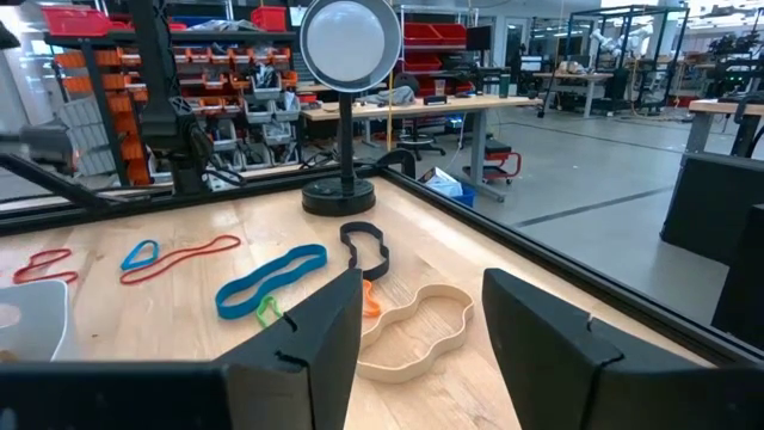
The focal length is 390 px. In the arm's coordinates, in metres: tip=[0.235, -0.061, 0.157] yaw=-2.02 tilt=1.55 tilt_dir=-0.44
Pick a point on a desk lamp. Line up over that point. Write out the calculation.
Desk lamp: at (351, 29)
Going straight down, the gripper lands: below the image
Offset right in the image ≈ -0.049 m
Offset up in the image ≈ 0.418 m
Image right, in the arm's axes = (cos(yaw), sin(yaw)) = (cos(-2.02), sin(-2.02)) = (-0.434, -0.901)
Image up, in the arm's axes = (-sin(yaw), cos(yaw)) = (0.901, -0.434)
Move = offset right × image right + offset up × image up = -0.049 × (-0.434, -0.901) + 0.418 × (0.901, -0.434) = (0.398, -0.137) m
New position = tip + move = (0.235, -0.061) + (0.398, -0.137) = (0.633, -0.198) m
Distance to move = √(0.398² + (-0.137)²) = 0.421 m
Lined up before moving (within 0.02 m)? 0.421 ≥ 0.02, so no
